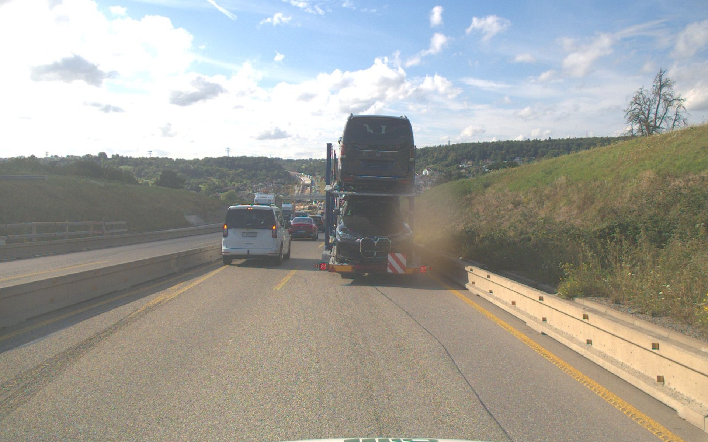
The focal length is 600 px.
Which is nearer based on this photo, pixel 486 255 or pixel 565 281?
pixel 565 281

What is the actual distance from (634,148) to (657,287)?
27.4m

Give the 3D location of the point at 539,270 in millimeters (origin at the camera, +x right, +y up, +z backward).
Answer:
(4277, -1218, -14178)

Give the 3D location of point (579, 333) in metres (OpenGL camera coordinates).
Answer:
(2.62, -1.33, -7.13)

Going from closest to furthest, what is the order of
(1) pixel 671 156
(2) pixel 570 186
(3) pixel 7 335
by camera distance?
(3) pixel 7 335 → (1) pixel 671 156 → (2) pixel 570 186

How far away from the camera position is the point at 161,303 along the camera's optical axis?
10.4m

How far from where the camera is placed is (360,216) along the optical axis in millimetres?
14417

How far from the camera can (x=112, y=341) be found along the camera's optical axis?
7100 millimetres

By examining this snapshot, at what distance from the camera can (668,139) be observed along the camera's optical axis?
102ft

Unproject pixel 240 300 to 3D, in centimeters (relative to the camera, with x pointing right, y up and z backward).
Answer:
(-218, -145, -1092)

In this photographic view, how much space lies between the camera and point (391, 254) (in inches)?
508

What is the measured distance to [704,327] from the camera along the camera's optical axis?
7.83 m

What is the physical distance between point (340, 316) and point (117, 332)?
317 cm

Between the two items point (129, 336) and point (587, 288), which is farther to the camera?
point (587, 288)

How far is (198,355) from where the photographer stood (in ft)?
21.4

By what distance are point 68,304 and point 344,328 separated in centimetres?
453

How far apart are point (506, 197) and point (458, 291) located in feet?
104

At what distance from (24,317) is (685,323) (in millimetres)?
9060

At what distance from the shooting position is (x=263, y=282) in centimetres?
1384

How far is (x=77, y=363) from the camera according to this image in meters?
6.06

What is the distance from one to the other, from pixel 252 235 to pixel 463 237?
14.5m

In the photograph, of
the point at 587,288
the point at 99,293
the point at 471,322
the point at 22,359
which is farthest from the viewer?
the point at 587,288

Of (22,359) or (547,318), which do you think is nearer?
(22,359)
